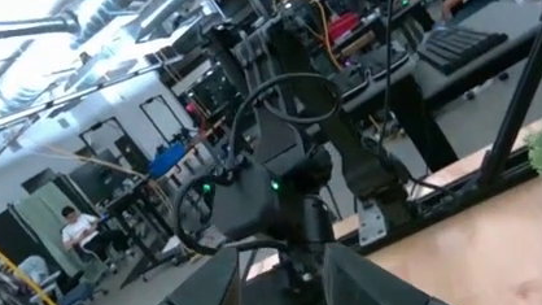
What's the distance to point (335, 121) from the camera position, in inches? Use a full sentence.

Point (335, 121) sits 26.3 inches from the camera.

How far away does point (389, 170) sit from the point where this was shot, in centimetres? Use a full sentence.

The camera is separated from point (389, 170) by 68.9 centimetres.

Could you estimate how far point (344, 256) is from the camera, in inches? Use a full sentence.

Point (344, 256) sits 3.8 inches from the camera.

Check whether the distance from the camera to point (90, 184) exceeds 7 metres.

No

